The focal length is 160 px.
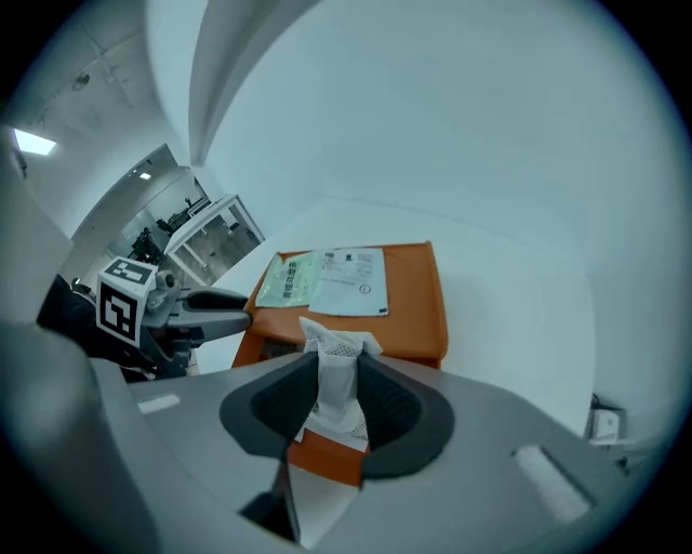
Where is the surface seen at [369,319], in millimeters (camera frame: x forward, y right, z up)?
(164, 27, -48)

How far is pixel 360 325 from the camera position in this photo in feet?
0.53

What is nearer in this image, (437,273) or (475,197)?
(437,273)

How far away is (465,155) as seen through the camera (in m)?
0.23

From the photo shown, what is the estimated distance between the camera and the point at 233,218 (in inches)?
111.42

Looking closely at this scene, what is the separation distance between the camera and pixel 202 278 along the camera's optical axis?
218.1cm

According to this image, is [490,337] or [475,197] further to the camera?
[475,197]

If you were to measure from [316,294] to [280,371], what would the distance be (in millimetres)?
113

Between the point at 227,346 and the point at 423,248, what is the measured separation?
14.96 inches

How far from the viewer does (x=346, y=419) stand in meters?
0.09

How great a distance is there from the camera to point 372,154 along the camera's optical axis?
0.36 m

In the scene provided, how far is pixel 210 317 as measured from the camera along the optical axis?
0.16 metres

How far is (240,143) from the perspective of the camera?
74.4 centimetres

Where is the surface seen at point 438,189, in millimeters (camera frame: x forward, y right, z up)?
(317, 216, 190)

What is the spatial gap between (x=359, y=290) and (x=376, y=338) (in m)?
0.06

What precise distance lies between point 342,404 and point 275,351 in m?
0.16

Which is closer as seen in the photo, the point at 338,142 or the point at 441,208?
the point at 441,208

